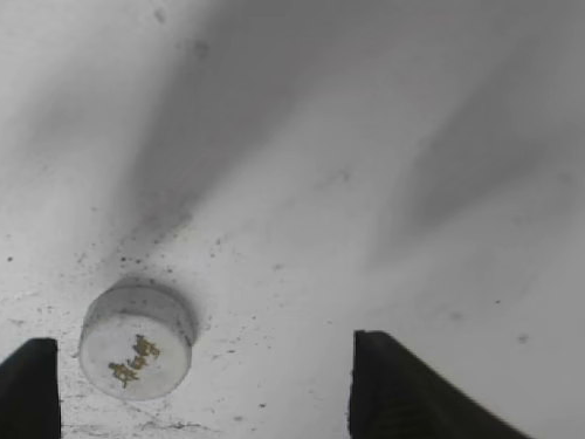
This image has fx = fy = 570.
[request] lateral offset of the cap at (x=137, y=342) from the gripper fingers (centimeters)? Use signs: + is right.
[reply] -1.7
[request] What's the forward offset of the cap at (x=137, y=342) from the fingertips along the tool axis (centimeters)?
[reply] 2.0
